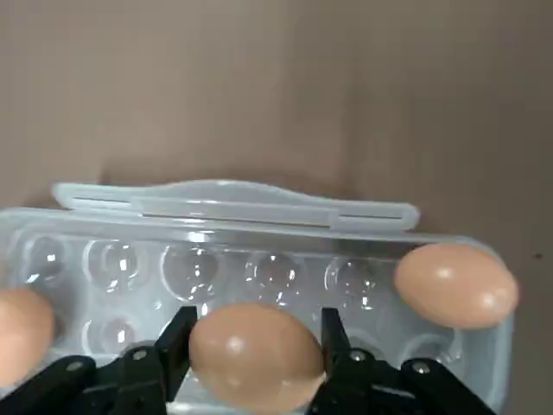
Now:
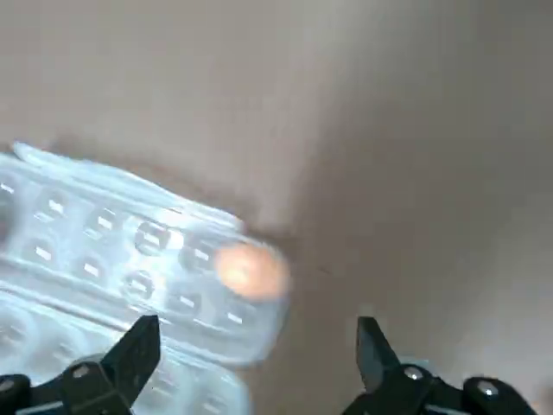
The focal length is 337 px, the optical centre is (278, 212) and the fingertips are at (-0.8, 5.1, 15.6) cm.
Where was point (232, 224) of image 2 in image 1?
[403, 220]
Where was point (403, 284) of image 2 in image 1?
out of view
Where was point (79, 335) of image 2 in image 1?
out of view
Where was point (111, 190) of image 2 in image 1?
[203, 217]
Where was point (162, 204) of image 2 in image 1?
[285, 220]
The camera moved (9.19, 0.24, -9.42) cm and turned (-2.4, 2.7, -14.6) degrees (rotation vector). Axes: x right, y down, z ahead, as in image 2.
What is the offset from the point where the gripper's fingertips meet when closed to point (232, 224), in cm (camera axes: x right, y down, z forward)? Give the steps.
Match in image 1: (403, 220)
Lens distortion: small
Without the rotation = (403, 220) rotated by (2.4, -2.7, 14.6) degrees = (381, 235)
Disparity in x = 381 − 232 = 149 px
Pixels from centre = 381 − 278 = 103 px
Depth = (focal length × move right − pixels from centre × move ahead) / disparity = (337 × 9.19 − 103 × (-9.42)) / 149 = (3097.03 − (-970.26)) / 149 = 4067.29 / 149 = 27.3 cm
Right of the camera = (x − centre x) × depth / focal length = (232 − 278) × 27.3 / 337 = -3.7 cm
Down from the camera = (y − centre y) × depth / focal length = (224 − 212) × 27.3 / 337 = 1.0 cm
From the fingertips = (right, down, depth) − fingertips = (-3.7, 1.0, 27.3) − (-0.8, 5.1, 15.6) = (-2.9, -4.1, 11.7) cm
Would the fingertips close on that exact spot? no
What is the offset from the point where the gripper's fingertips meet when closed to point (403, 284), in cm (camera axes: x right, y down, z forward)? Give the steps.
Match in image 1: out of view, so can't triangulate
Estimated depth ≈ 29.5 cm
Right of the camera ≈ 11.1 cm
Down from the camera ≈ 6.3 cm
From the fingertips = (right, down, depth) − fingertips = (11.1, 6.3, 29.5) − (-0.8, 5.1, 15.6) = (11.9, 1.2, 13.9) cm
Would the fingertips close on that exact spot? no
